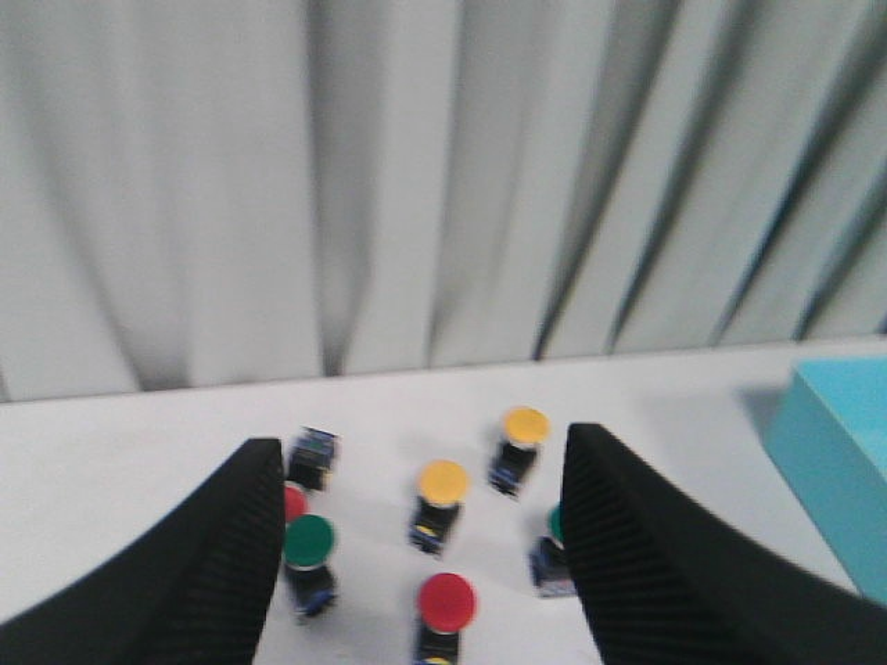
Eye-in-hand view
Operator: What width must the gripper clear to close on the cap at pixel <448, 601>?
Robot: 37 mm
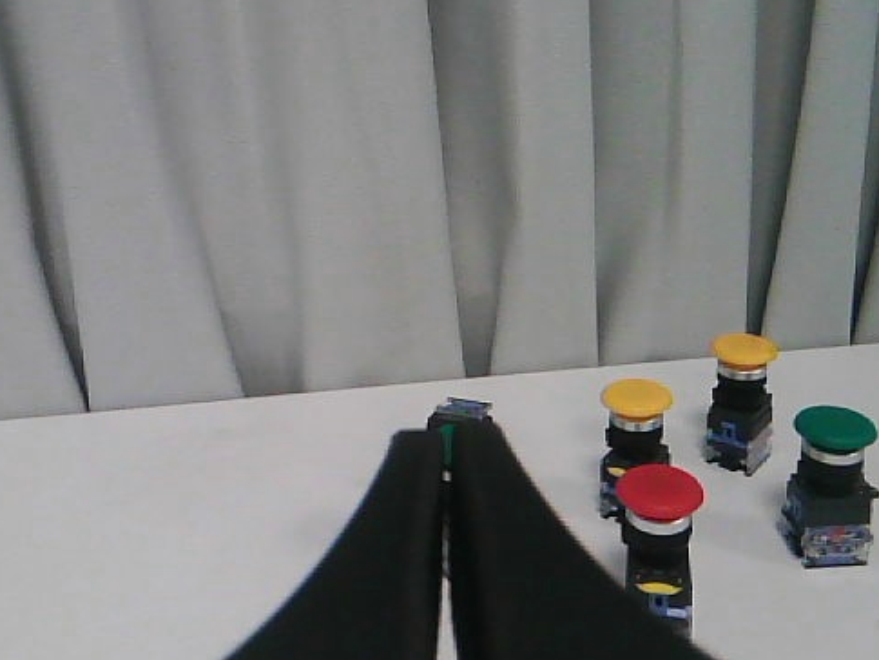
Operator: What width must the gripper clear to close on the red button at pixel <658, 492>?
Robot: 37 mm
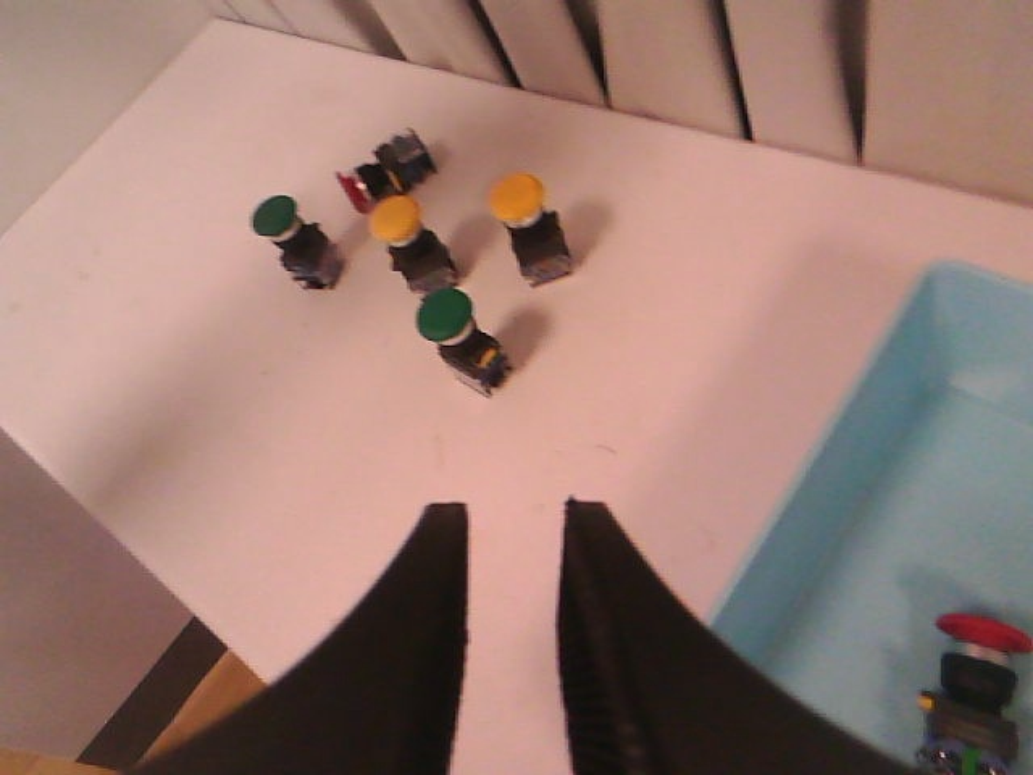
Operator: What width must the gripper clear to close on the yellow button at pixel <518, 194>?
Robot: 38 mm
